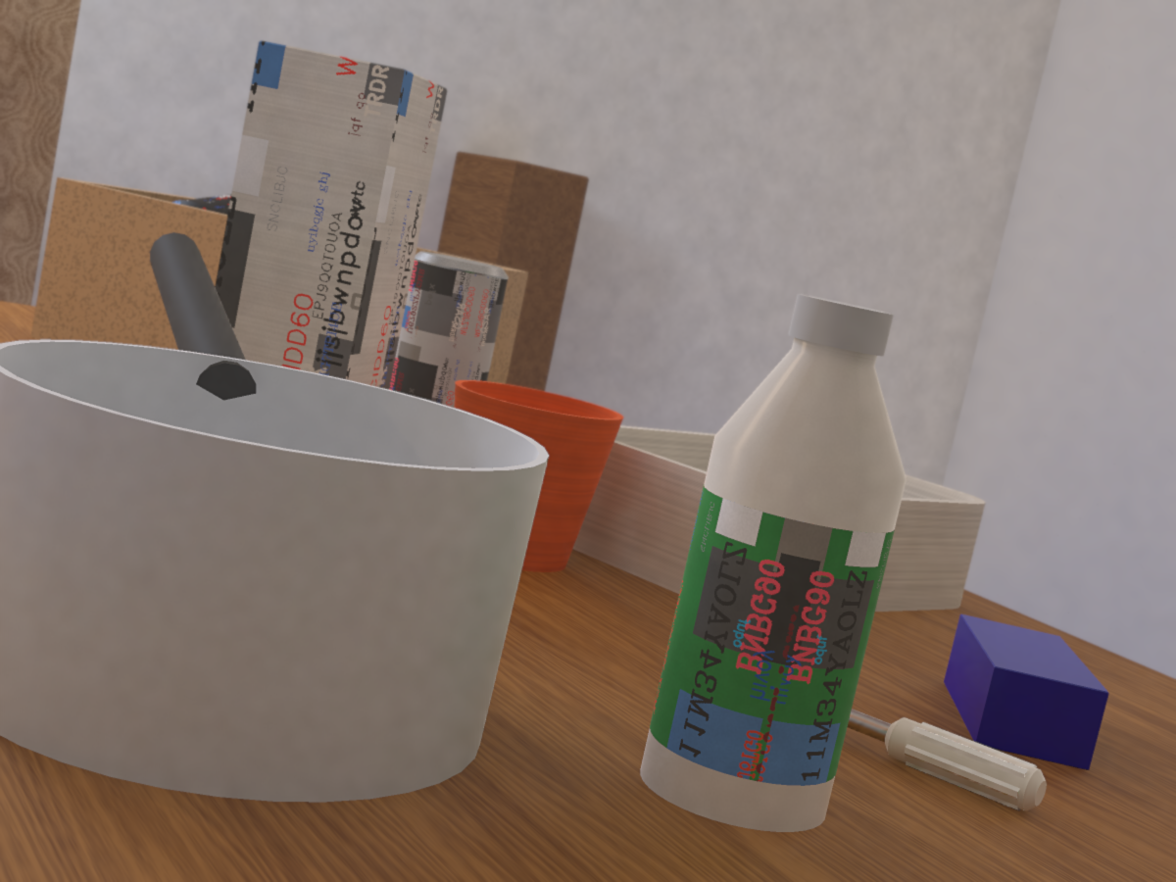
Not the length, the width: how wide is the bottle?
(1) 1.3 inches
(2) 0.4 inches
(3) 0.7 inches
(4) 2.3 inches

4

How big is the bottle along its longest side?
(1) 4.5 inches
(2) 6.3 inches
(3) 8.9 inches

2

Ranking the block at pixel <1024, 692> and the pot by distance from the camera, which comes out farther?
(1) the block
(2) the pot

1

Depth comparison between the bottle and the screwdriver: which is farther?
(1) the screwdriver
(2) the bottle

1

